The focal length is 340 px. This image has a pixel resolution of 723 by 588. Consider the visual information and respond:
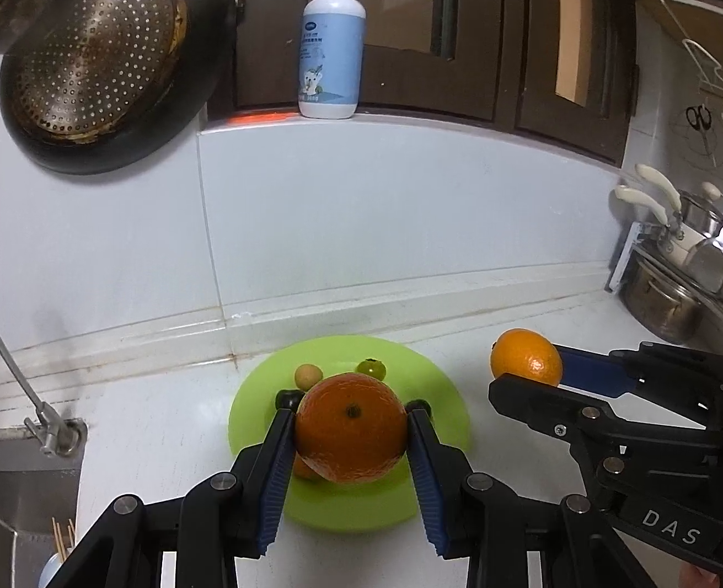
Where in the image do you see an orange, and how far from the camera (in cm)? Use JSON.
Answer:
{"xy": [351, 428], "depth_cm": 9.4}

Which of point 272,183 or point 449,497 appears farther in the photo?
point 272,183

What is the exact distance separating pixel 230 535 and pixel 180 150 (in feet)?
0.96

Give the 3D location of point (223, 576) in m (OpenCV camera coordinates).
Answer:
(-0.025, 0.050, 0.042)

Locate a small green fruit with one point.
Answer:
(373, 369)

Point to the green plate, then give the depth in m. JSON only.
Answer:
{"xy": [443, 399], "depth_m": 0.311}

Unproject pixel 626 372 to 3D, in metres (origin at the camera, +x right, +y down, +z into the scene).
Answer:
(0.116, 0.030, 0.111)

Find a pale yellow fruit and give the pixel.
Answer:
(308, 376)

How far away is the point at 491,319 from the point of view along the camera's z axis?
46.1cm

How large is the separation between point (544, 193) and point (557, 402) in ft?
1.34

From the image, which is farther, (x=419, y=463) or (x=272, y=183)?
(x=272, y=183)

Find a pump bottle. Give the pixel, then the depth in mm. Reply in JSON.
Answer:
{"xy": [333, 51], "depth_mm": 251}

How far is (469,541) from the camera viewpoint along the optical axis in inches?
2.31

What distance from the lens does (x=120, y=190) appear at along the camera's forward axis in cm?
24.0

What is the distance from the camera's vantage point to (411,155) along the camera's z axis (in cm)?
32.9

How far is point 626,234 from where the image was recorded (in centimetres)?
54.7

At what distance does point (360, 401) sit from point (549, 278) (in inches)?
20.00

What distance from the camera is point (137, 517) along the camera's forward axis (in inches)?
2.05

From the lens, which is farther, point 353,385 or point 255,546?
point 353,385

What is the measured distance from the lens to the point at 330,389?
10.6 cm

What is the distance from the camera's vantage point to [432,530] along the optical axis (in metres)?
0.07

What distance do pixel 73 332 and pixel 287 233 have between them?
275mm

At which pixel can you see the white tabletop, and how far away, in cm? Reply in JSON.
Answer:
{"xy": [162, 427], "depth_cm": 27.2}
